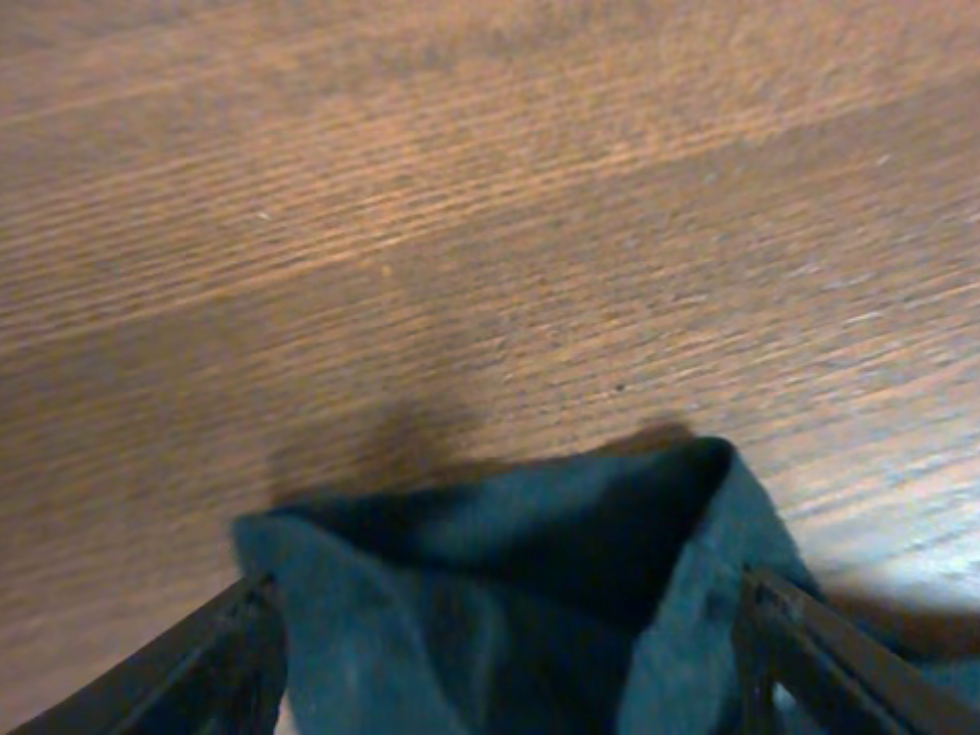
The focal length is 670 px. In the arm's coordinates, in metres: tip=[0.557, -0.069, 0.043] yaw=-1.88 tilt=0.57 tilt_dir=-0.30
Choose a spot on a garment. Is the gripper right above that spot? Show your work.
Garment: at (509, 603)
Spot straight below the gripper: (511, 550)
Gap right in the image ≈ 0.000 m
Gap up in the image ≈ -0.010 m
Image right, in the arm's axes = (cos(yaw), sin(yaw)) = (cos(-1.88), sin(-1.88)) = (-0.304, -0.953)
Image up, in the arm's axes = (-sin(yaw), cos(yaw)) = (0.953, -0.304)
Move = gap right × image right + gap up × image up = 0.000 × (-0.304, -0.953) + (-0.010) × (0.953, -0.304) = (-0.010, 0.003) m
New position = tip + move = (0.557, -0.069) + (-0.010, 0.003) = (0.547, -0.066) m
Distance to move = √((-0.010)² + 0.003²) = 0.010 m
Lined up (within 0.02 m)? 0.010 < 0.02, so yes
